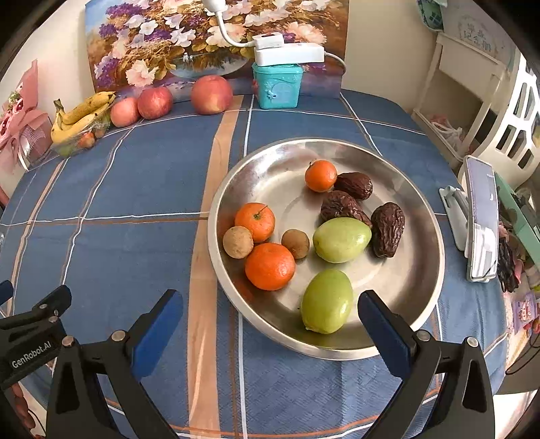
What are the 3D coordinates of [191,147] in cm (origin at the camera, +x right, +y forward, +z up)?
(-11.0, 26.2, 12.0)

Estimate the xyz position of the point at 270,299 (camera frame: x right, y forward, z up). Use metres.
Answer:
(0.001, 0.163, -0.055)

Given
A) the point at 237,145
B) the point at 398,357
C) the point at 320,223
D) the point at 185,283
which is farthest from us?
the point at 237,145

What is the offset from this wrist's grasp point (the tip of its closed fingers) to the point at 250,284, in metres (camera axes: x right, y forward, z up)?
(-0.016, 0.033, -0.006)

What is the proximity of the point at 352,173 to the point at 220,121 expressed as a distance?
22.3 centimetres

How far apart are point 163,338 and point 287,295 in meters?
0.11

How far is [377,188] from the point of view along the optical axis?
0.23 metres

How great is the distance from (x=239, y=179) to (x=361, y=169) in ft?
0.49

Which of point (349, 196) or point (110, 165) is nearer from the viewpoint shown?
point (349, 196)

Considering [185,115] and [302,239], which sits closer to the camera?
[302,239]

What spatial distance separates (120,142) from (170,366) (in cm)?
37.3

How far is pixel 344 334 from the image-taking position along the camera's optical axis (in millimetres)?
141

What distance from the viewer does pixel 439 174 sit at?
26.2 centimetres

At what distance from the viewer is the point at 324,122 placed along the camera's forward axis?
30.4 centimetres

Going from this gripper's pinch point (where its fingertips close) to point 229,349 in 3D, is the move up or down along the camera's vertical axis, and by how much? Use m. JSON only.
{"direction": "down", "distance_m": 0.058}

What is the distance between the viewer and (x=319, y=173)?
204 millimetres

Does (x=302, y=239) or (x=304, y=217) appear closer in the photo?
(x=302, y=239)

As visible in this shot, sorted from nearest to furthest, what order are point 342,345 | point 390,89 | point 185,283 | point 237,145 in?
1. point 342,345
2. point 185,283
3. point 237,145
4. point 390,89

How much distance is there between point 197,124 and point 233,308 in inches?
11.40

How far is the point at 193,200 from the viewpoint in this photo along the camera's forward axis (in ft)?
0.72

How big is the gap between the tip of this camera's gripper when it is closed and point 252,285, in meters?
0.04

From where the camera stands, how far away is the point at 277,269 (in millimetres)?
151

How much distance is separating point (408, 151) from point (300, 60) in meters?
0.24

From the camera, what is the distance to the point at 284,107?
33.0 cm

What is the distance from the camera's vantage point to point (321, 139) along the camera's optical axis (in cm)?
22.8

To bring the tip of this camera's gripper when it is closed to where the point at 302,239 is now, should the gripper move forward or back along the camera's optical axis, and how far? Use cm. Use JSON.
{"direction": "forward", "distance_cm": 4.8}

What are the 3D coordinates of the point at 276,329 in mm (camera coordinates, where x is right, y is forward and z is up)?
(5, 127, -65)
